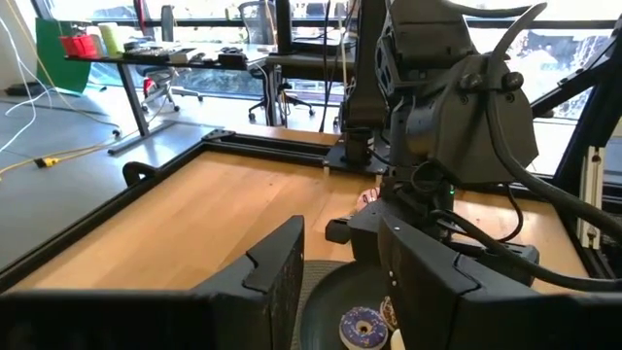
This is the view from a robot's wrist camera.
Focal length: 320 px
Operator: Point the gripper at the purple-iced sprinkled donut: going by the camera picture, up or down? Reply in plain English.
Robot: Go down.
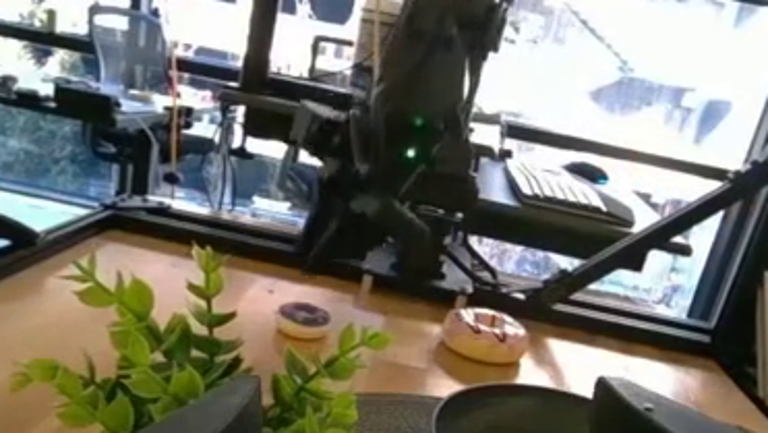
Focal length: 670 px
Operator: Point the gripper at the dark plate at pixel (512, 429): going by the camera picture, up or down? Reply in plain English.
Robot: Go down.
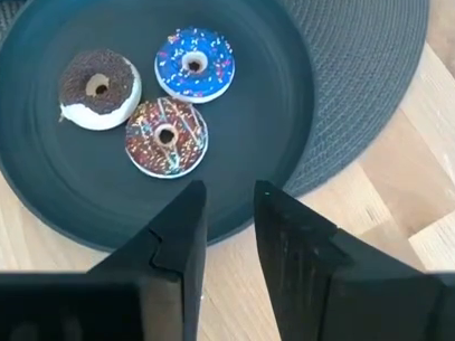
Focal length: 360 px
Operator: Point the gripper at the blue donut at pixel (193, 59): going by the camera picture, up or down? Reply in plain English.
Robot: Go up.
